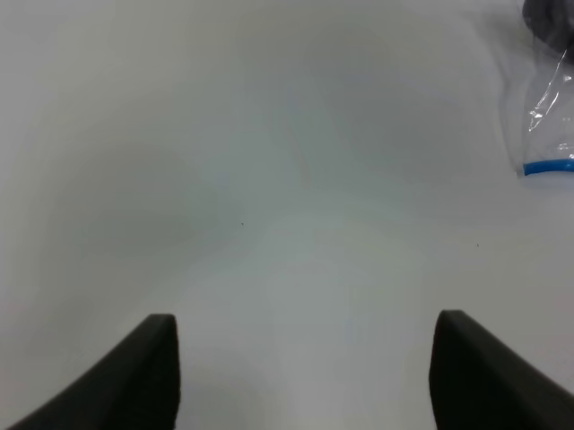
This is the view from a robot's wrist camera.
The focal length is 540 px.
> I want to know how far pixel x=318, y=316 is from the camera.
About 365 mm.
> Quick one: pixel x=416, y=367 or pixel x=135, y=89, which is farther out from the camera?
It would be pixel x=135, y=89.
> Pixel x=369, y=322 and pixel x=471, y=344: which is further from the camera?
Pixel x=369, y=322 is the farther one.
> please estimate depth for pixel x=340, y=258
Depth: 392 mm.
